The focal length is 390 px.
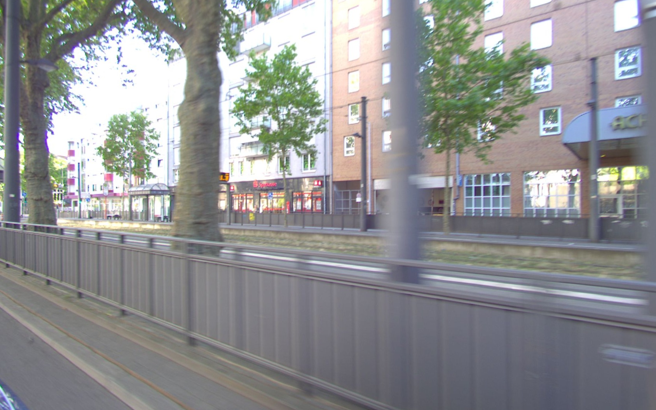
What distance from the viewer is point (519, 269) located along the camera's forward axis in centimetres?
967

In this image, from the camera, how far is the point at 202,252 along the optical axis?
20.5ft

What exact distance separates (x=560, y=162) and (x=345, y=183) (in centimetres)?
1798

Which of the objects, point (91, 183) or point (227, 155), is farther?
point (91, 183)

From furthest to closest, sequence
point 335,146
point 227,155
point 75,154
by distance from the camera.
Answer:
1. point 75,154
2. point 227,155
3. point 335,146

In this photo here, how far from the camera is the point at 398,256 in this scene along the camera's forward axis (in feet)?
39.1

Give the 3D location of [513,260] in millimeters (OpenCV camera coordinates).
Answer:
(5321, 1534, 11361)

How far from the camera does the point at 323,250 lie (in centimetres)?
1370

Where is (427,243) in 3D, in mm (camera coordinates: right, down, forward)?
(3571, 1356, 14188)

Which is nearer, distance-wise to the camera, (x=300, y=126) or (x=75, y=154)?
(x=300, y=126)

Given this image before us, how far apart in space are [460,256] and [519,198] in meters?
16.6

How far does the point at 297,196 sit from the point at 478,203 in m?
17.9

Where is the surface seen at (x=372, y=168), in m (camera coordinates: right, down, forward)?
(3.75, -3.03, 33.07)

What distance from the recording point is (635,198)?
22992 millimetres

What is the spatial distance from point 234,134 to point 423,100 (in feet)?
145

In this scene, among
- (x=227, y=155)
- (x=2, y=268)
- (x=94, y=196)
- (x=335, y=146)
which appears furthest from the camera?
(x=94, y=196)

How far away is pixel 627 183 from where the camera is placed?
76.7ft

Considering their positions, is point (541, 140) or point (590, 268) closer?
point (590, 268)

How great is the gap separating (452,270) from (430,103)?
753cm

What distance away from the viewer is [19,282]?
21.5ft

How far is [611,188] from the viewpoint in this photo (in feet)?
77.4

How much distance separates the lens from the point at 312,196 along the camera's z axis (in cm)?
3753

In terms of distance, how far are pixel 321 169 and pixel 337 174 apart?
1997 mm
